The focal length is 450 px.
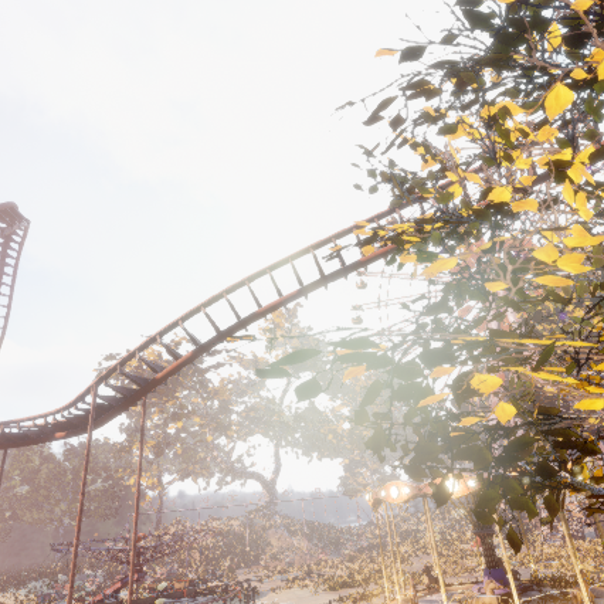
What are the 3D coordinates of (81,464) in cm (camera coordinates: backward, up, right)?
(-7799, -2729, -3729)

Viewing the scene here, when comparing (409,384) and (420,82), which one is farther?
(420,82)

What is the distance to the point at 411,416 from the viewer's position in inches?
135

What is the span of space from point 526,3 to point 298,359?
2832 millimetres

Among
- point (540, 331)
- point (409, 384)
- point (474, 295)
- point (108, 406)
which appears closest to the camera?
point (474, 295)

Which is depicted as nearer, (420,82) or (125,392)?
(420,82)

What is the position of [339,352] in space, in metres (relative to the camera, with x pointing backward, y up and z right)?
(-3.10, -0.34, 0.25)

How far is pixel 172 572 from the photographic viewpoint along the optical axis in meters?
46.3

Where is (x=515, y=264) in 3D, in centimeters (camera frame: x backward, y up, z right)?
(-200, 17, 94)

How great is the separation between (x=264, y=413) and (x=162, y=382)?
45.9 metres

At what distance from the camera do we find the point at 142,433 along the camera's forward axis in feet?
60.7

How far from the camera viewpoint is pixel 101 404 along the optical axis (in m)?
18.7

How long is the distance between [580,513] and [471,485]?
1491 inches

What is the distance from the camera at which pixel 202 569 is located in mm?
46852

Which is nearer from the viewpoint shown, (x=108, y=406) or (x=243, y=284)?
(x=243, y=284)

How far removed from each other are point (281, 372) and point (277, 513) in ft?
220

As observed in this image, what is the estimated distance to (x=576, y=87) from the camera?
127 inches

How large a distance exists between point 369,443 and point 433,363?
2260mm

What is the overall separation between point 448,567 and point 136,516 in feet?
91.9

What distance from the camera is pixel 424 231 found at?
4671mm

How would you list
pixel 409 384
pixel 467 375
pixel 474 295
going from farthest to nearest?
pixel 409 384, pixel 467 375, pixel 474 295

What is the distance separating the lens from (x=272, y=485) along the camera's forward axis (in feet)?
212

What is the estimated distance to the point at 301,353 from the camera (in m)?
2.28
